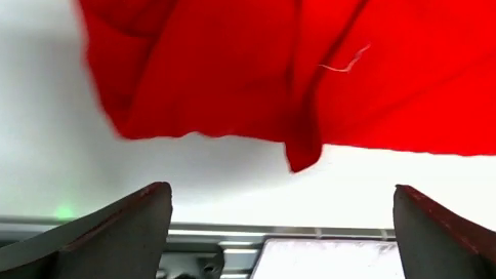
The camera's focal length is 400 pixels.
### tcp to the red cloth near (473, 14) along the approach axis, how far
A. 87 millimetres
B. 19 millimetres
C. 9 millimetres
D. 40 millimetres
A. 87 millimetres

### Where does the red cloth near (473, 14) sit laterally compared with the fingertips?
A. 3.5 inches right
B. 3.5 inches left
A. 3.5 inches right

